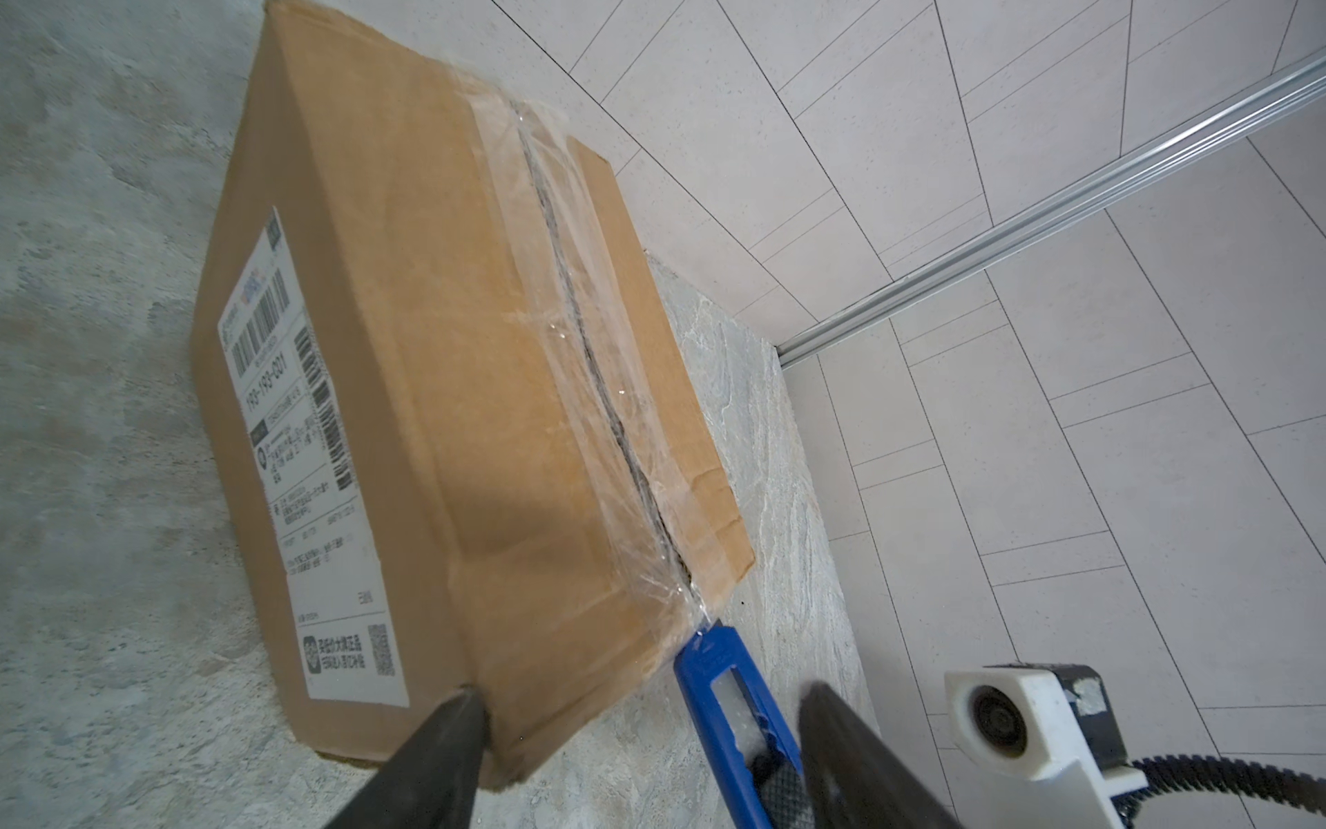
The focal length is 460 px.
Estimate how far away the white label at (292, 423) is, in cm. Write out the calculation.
Actual size ≈ 12.3 cm
Opposite edges: (251, 255), (361, 701)
Size in pixels = sqrt((361 - 251)^2 + (701 - 255)^2) = 459 px
Distance = focal length * actual size / size in pixels = 460 * 12.3 / 459 = 12.3 cm
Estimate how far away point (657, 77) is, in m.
0.422
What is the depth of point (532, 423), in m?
0.118
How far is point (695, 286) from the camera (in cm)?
67.6
